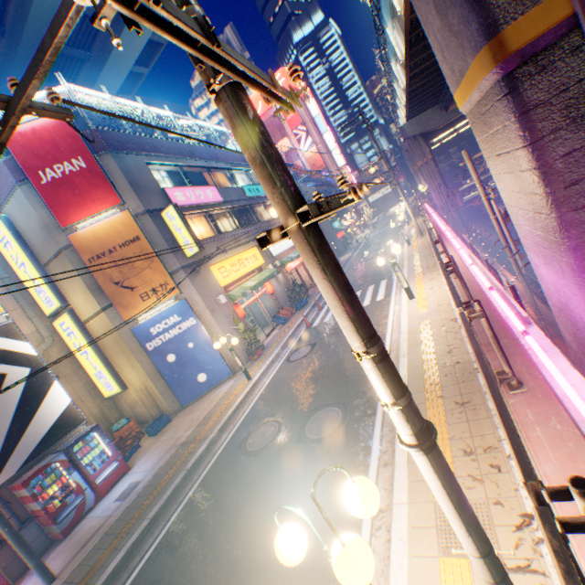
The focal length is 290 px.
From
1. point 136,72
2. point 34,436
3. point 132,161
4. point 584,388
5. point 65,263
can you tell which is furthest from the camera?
point 136,72

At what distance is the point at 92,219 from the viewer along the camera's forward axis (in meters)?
12.6

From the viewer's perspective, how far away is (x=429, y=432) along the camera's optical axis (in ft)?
6.88

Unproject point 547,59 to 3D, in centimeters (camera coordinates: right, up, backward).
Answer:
(339, 308, -388)

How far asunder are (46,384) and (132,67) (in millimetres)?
26011

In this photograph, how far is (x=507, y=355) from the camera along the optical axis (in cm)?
441

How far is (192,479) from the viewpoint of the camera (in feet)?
26.9

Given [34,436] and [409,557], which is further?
[34,436]

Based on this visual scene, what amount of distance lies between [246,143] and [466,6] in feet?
15.2

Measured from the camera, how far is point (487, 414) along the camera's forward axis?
4887 mm

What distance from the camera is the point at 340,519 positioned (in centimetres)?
480

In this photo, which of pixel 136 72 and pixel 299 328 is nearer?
pixel 299 328

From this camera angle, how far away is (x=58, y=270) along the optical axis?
1293cm

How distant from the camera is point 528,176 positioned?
4676 mm

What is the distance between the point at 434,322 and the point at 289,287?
14.6 m

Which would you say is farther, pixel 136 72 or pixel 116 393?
pixel 136 72

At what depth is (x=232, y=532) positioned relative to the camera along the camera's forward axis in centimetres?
573

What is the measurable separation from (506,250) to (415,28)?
34.1 feet

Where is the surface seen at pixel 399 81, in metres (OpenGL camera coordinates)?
(7.40, 14.51, -20.14)

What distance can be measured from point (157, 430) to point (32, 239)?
1002 cm

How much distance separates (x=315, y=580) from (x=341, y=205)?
5.12 m

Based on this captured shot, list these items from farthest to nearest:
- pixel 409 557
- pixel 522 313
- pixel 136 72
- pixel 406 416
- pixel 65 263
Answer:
1. pixel 136 72
2. pixel 65 263
3. pixel 522 313
4. pixel 409 557
5. pixel 406 416

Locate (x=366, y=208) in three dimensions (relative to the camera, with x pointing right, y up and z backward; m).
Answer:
(17.96, 20.16, -70.50)
